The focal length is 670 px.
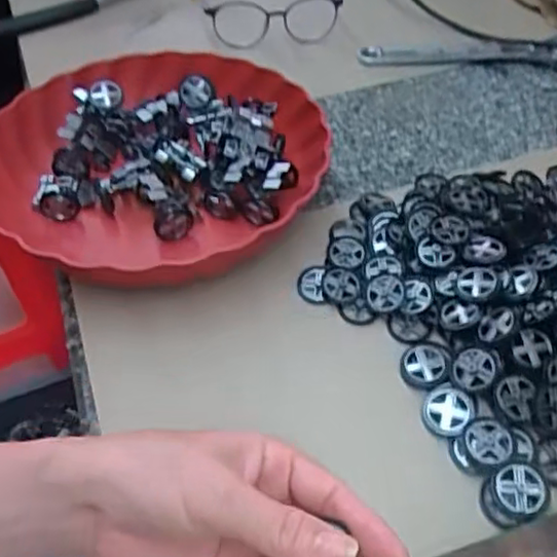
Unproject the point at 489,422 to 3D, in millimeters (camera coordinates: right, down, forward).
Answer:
(113, 76, 363)

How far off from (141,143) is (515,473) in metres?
0.349

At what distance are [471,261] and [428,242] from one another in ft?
0.100

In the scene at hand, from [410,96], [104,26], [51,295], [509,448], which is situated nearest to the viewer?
[509,448]

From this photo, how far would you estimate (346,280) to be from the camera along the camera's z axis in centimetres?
43.7

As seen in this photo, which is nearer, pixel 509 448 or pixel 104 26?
pixel 509 448

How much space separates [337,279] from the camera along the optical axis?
1.431ft

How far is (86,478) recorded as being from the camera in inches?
10.94

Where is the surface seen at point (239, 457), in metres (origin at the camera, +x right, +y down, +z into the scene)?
(-0.017, 0.077, 0.295)

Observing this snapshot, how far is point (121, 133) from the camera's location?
0.516m

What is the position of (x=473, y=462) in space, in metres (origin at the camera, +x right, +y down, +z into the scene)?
(0.101, 0.095, 0.356)

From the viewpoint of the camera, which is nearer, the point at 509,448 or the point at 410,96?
the point at 509,448

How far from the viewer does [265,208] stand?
1.525ft

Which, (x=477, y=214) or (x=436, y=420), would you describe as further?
(x=477, y=214)

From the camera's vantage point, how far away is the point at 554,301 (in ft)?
1.298

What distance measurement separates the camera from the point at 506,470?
350 millimetres

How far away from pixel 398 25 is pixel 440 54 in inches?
2.31

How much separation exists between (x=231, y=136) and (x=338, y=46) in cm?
23.7

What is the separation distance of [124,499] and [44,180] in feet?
0.963

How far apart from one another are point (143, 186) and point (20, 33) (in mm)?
297

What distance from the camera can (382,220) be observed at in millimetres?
467

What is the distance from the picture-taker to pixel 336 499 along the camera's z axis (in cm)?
29.5

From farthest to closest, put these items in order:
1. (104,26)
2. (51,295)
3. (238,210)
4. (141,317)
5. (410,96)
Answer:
1. (51,295)
2. (104,26)
3. (410,96)
4. (238,210)
5. (141,317)
